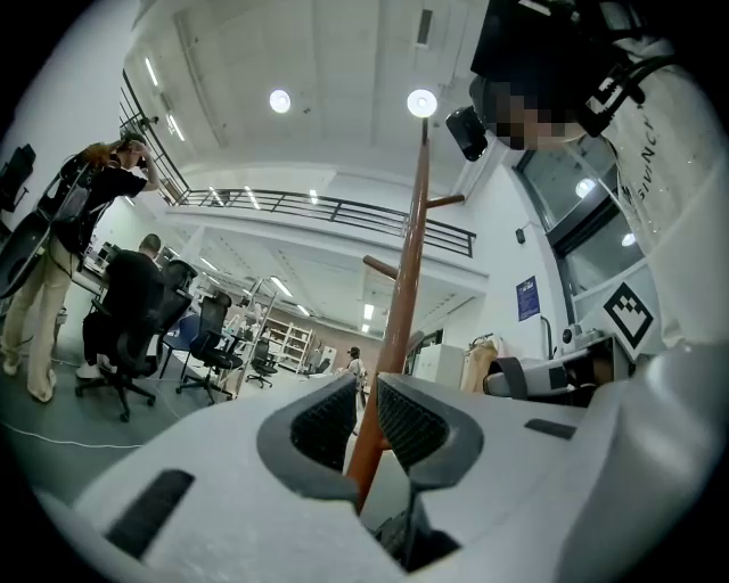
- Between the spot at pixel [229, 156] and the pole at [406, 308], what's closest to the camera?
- the pole at [406, 308]
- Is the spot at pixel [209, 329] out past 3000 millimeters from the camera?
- nope
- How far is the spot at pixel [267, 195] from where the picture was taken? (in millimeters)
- 3247 millimeters
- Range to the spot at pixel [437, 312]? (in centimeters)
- 375.6 centimeters
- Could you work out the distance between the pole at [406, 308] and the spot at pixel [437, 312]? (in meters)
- 3.931 meters
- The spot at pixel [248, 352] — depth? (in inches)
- 94.1 inches
